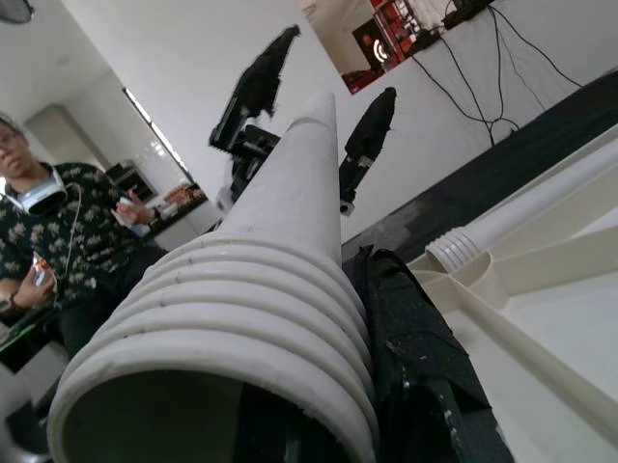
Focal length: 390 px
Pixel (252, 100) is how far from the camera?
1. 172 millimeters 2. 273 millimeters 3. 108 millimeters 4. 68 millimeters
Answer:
2
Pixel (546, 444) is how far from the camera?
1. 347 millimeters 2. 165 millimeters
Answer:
2
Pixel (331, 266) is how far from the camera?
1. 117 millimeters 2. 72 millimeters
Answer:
2
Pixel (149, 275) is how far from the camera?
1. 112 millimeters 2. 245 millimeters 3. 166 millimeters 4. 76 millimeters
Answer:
4
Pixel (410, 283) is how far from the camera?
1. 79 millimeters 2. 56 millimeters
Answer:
1
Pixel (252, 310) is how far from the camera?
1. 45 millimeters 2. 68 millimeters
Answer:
2
